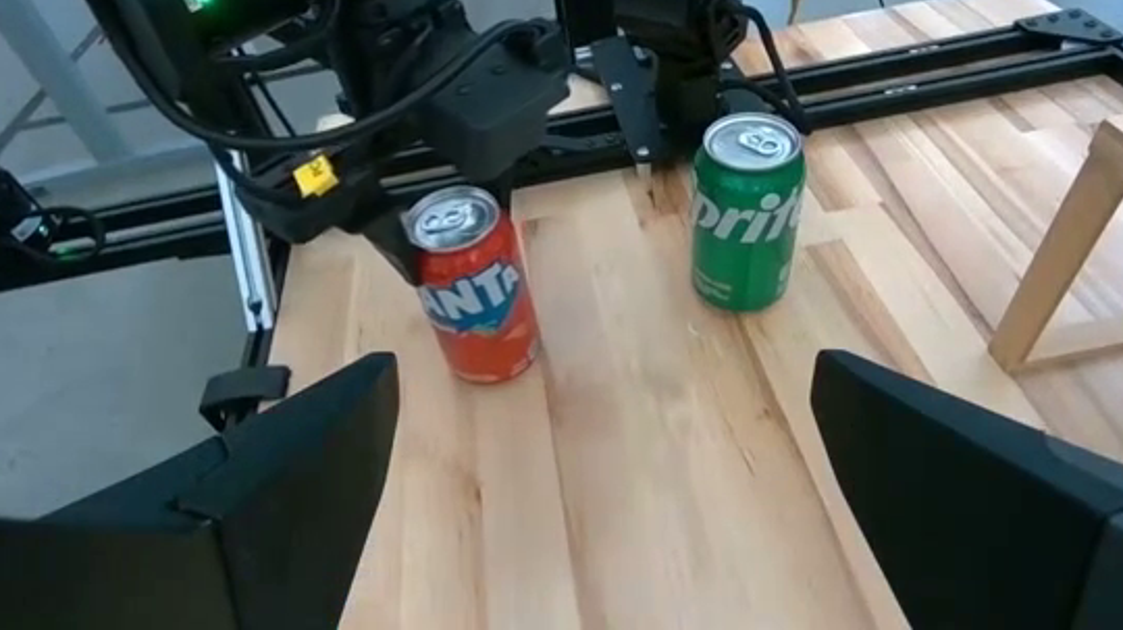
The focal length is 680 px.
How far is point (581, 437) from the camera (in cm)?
40.9
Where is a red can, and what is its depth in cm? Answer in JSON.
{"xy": [475, 290], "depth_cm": 37.8}
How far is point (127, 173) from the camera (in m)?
2.300
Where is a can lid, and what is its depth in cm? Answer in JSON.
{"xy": [751, 140], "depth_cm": 39.1}
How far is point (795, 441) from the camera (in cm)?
38.7
